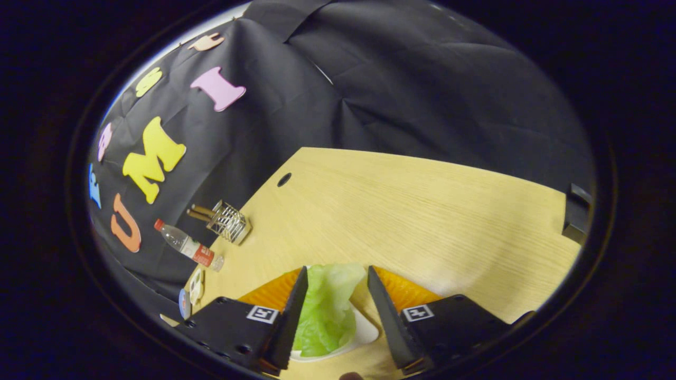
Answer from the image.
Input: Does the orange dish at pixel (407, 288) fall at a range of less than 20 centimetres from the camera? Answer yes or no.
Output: yes
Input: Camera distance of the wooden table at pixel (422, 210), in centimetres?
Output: The camera is 18.3 centimetres from the wooden table at pixel (422, 210).
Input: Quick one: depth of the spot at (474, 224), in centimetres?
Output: Approximately 13.2 centimetres.
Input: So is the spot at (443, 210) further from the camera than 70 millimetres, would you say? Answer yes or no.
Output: yes
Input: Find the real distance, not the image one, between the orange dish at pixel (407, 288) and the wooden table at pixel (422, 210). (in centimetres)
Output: Estimated: 11.3 centimetres.
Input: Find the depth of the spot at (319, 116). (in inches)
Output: Close to 29.8 inches.
